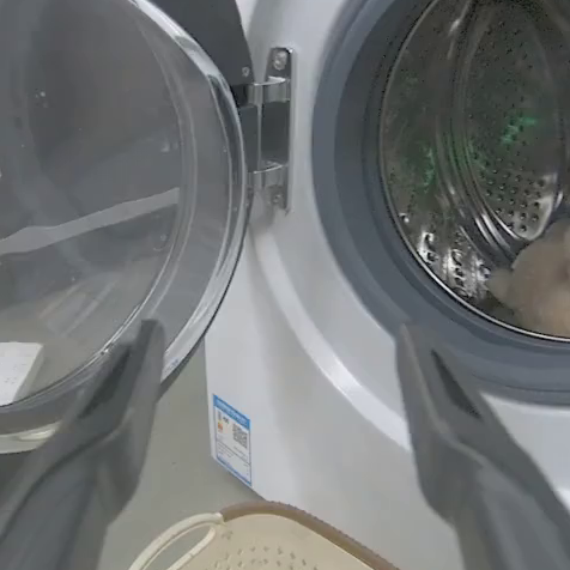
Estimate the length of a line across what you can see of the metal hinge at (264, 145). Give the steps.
True size ≈ 12.4 cm
Endpoints: (263, 200), (267, 57)
Size in the image = √((267 - 263)² + (200 - 57)²) = 143 px
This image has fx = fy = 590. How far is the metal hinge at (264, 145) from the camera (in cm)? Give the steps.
Distance from the camera = focal length × true size / size in the image = 590 × 12.4 / 143 = 51.2 cm
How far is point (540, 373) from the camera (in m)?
0.427
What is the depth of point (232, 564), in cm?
57.9
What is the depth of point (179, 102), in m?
0.463
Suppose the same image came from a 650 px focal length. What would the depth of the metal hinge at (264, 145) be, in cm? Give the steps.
Distance from the camera = focal length × true size / size in the image = 650 × 12.4 / 143 = 56.4 cm
